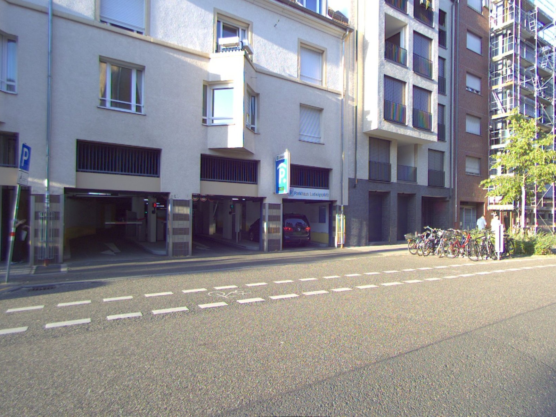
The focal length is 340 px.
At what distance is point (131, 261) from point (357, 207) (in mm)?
11021

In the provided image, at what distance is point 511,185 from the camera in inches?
612

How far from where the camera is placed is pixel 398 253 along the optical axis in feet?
45.3

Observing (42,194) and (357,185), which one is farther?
(357,185)

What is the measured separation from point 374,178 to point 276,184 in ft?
21.4

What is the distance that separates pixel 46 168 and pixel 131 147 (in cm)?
258

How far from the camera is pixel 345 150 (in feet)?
56.4

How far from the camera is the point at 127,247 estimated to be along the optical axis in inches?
588

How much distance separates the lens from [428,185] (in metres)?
20.8

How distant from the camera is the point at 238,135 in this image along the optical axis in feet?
42.9

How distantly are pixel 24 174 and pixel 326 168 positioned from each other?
38.9 ft

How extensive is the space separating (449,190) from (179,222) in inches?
692

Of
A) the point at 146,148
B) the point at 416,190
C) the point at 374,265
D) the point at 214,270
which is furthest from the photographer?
the point at 416,190

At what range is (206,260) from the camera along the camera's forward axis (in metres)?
11.6

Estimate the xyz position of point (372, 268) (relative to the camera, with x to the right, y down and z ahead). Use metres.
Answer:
(2.79, 1.68, 9.89)

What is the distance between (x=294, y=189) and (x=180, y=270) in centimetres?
730

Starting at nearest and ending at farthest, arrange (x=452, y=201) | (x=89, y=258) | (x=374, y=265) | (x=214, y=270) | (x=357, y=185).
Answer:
1. (x=214, y=270)
2. (x=374, y=265)
3. (x=89, y=258)
4. (x=357, y=185)
5. (x=452, y=201)

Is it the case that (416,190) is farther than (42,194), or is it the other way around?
(416,190)

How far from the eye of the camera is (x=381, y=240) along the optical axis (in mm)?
18545

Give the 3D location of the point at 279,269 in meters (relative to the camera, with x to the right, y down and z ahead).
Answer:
(0.07, 1.67, 9.79)

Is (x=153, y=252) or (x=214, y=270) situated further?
(x=153, y=252)

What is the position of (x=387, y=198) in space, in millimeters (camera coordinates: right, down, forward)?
(6132, -516, 18868)

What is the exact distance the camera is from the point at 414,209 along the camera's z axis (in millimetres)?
20024
